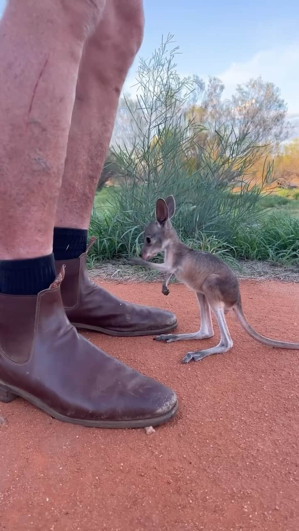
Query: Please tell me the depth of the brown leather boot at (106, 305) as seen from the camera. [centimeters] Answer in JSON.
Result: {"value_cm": 97.5}
